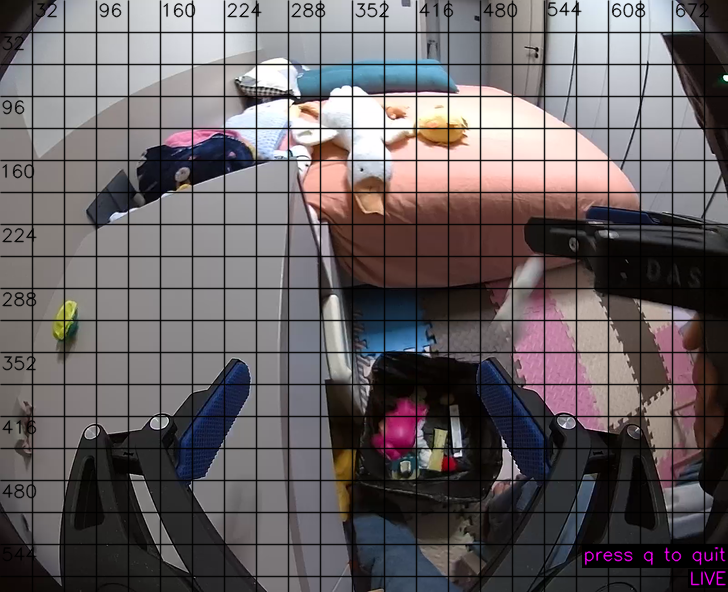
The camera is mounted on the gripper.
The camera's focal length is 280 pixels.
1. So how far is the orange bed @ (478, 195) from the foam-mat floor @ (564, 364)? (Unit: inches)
27.3 in
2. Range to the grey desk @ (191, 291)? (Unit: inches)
8.6 in
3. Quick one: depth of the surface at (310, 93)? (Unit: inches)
56.2 in
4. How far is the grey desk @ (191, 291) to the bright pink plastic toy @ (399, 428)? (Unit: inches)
25.3 in
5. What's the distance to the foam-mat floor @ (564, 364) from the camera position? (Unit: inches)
32.7 in
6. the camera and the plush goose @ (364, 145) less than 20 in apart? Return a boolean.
False
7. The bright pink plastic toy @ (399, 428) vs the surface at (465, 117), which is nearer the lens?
The bright pink plastic toy @ (399, 428)
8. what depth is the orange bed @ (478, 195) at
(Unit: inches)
31.0 in
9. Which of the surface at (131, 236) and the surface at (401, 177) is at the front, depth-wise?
The surface at (131, 236)
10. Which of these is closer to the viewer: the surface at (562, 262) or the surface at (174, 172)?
The surface at (174, 172)
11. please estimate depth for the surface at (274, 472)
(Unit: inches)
5.1 in
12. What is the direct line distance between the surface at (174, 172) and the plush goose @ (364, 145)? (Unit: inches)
21.2 in
